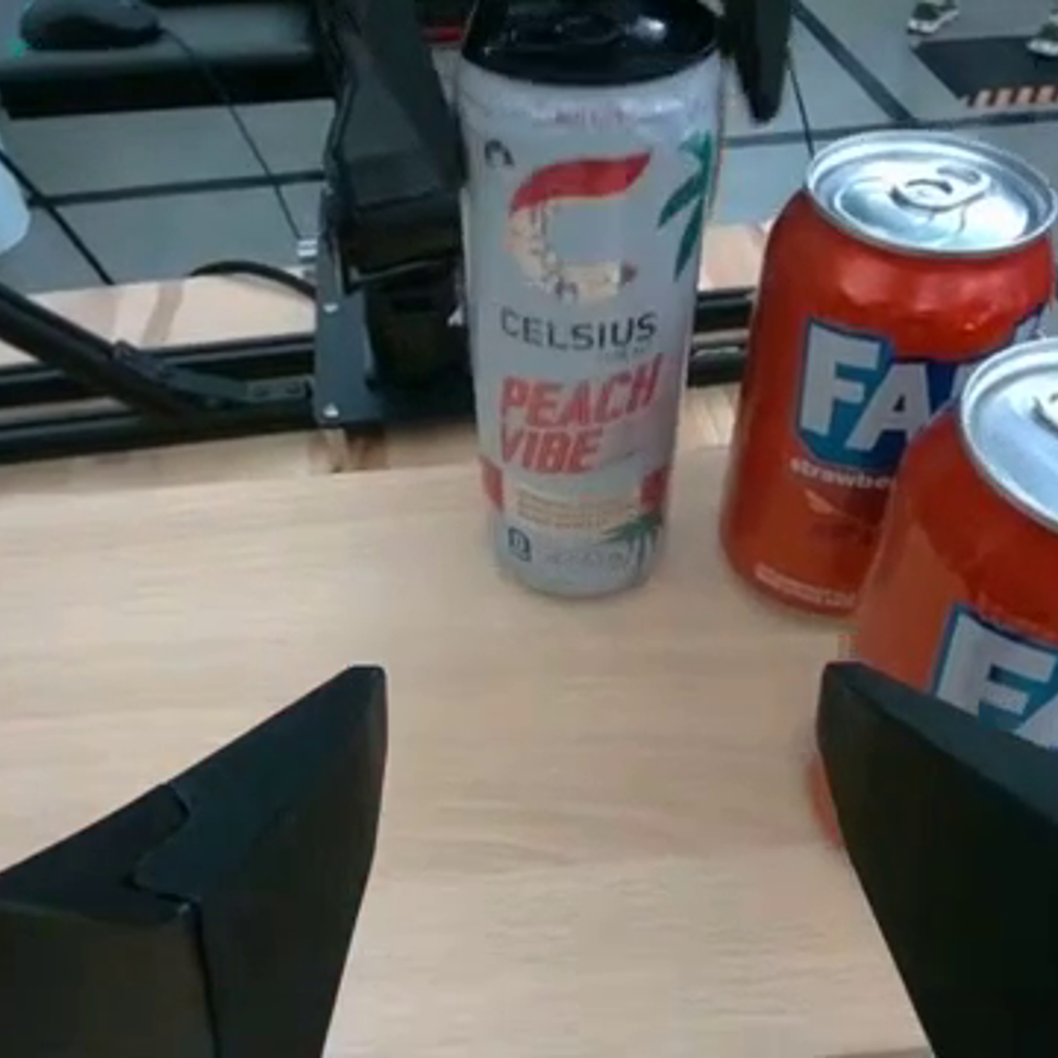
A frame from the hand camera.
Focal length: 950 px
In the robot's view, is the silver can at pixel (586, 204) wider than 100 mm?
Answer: no
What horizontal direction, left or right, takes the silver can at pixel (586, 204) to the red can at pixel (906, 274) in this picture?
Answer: right
